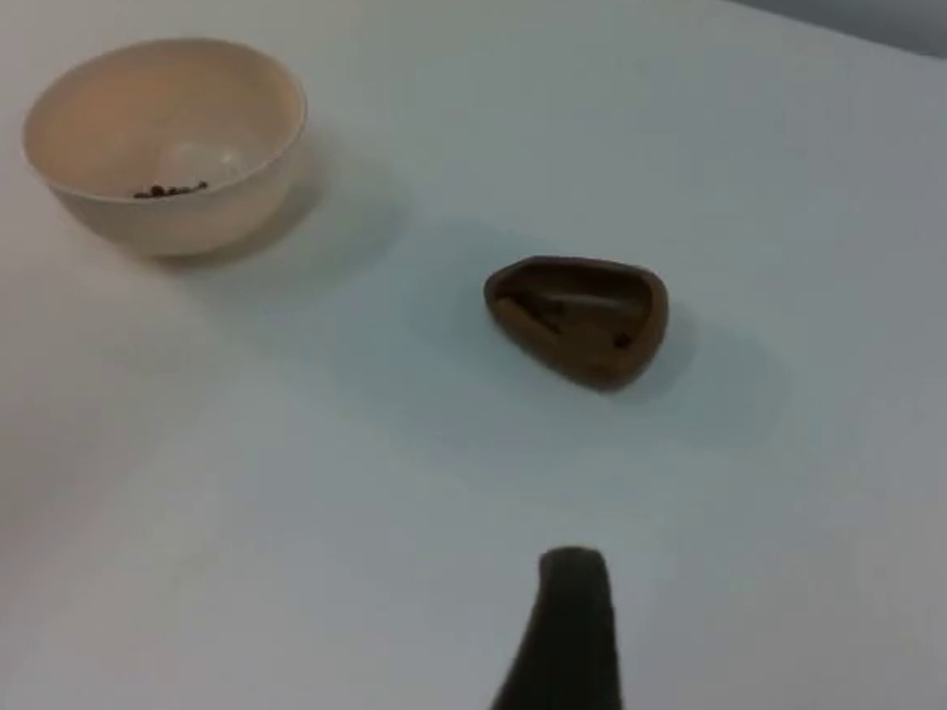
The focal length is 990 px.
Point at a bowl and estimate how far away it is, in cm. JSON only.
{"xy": [187, 120], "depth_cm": 59.3}
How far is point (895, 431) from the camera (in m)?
0.475
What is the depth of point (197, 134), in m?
0.597
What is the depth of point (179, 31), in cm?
70.3
